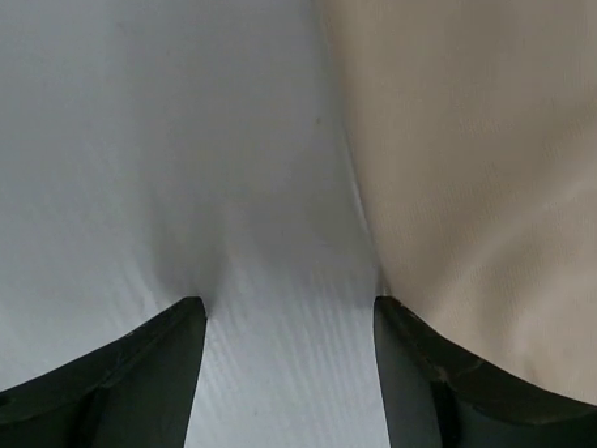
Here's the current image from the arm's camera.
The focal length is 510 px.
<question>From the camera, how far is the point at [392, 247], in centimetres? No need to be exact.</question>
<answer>about 15 centimetres</answer>
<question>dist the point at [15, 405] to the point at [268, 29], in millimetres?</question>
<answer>about 96 millimetres</answer>
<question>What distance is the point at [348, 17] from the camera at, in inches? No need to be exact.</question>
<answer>about 5 inches</answer>
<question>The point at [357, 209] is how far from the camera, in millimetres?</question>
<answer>about 143 millimetres</answer>
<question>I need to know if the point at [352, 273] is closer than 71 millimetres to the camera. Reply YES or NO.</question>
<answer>NO</answer>
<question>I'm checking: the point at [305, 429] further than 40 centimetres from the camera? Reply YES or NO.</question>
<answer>NO</answer>
